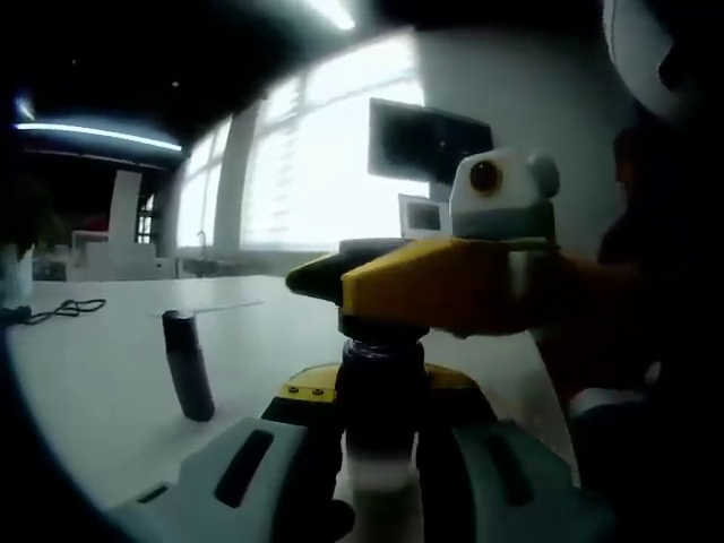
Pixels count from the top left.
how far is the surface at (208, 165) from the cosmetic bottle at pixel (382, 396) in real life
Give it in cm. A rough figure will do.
roughly 340 centimetres
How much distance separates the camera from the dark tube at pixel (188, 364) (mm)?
roughly 118 millimetres
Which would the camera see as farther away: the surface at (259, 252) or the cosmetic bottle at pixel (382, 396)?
the surface at (259, 252)
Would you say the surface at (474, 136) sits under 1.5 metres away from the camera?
yep
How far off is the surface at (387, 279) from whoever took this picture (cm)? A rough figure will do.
roughly 7 centimetres
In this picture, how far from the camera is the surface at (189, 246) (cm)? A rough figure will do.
roughly 266 centimetres
